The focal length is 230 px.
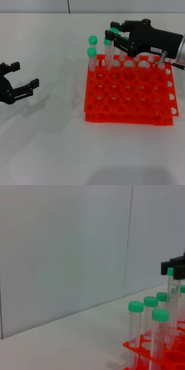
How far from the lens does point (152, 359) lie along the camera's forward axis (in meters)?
0.32

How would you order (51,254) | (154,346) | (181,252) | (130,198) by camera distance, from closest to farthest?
(154,346) < (51,254) < (130,198) < (181,252)

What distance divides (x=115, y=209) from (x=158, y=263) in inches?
11.77

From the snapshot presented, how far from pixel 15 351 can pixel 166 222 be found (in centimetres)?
61.4

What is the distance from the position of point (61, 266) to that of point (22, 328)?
15.9 cm

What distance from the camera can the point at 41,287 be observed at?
0.50 metres

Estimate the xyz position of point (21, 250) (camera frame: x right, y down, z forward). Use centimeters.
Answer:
(-13.7, -5.3, 44.8)

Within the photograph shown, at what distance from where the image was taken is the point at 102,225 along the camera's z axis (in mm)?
586

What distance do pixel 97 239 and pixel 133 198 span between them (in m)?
0.16

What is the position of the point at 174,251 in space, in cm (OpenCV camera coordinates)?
(29.5, -9.3, 87.7)

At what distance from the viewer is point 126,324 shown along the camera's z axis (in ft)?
1.78

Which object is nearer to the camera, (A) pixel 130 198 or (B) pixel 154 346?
(B) pixel 154 346

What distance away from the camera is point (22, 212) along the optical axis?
0.43 metres

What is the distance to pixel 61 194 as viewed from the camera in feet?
1.58

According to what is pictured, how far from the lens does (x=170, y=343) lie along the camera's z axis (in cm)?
34.9

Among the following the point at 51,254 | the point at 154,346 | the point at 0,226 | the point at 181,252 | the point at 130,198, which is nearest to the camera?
the point at 154,346

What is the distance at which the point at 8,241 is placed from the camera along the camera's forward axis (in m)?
0.42

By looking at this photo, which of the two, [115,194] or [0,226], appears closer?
[0,226]

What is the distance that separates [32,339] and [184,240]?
69.8 cm

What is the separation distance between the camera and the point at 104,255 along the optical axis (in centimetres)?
61.7

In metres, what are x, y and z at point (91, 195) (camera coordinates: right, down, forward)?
(-0.003, -0.185, 0.538)

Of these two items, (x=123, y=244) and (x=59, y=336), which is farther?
(x=123, y=244)

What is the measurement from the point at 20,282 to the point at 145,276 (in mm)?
451
